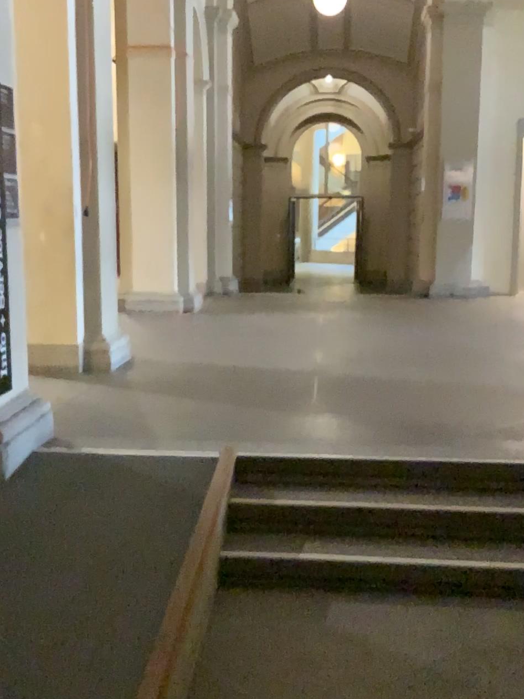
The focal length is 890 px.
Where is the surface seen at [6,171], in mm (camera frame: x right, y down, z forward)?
(-1246, -868, 4316)

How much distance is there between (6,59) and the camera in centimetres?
425

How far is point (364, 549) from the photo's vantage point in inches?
158

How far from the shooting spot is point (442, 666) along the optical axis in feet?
10.4

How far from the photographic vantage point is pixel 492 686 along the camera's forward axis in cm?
305

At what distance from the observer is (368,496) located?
4328 mm

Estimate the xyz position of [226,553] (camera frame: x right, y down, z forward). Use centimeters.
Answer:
(-16, 93, 404)

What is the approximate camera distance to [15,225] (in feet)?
14.6

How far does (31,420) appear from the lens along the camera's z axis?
438 cm

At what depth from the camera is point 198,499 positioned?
12.8 feet

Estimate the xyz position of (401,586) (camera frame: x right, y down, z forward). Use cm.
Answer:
(60, 102, 382)

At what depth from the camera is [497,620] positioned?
3.55 meters
